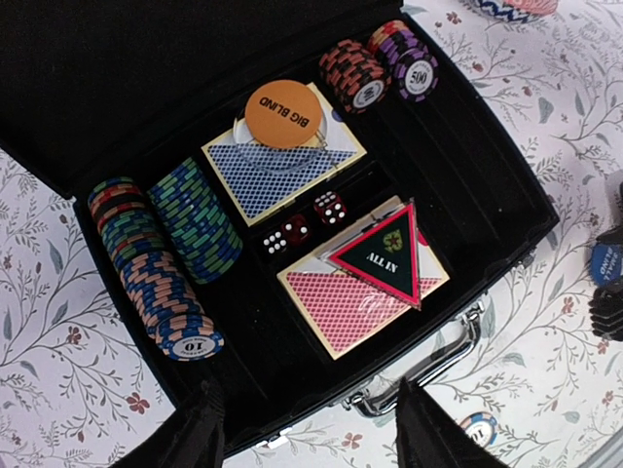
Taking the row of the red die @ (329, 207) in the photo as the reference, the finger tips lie below it.
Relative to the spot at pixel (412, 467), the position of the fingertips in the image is higher.
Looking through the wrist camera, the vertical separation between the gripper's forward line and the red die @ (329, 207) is 1.2 cm up.
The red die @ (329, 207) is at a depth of 20.3 cm.
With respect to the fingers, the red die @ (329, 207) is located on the right.
